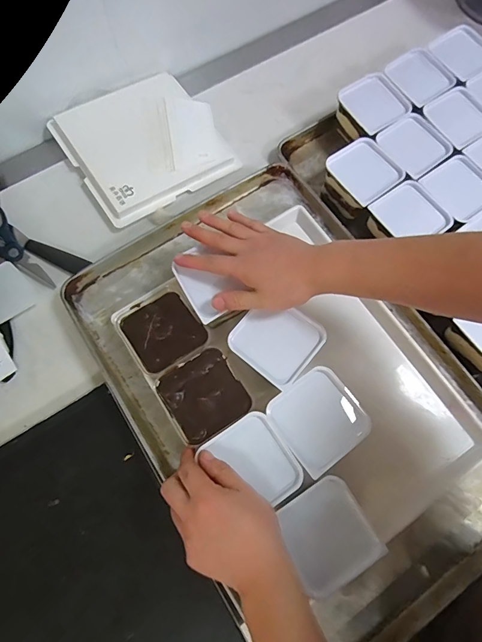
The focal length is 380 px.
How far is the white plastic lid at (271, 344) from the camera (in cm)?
46.0
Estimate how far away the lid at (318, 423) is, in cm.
43.2
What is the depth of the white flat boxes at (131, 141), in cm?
63.9
